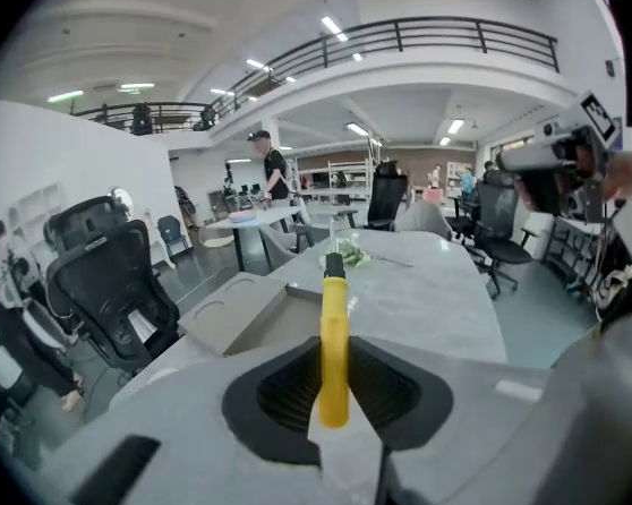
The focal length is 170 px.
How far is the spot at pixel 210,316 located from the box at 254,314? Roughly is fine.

11 cm

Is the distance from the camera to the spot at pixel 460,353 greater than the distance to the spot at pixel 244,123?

No

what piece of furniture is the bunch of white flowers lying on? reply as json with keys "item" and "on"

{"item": "white flowers", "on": "table"}

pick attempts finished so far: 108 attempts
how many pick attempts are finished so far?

108 attempts have been finished so far.

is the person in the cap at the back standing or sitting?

standing

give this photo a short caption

gripper holding a screwdriver in a busy workshop

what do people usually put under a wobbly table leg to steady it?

a folded piece of paper or card

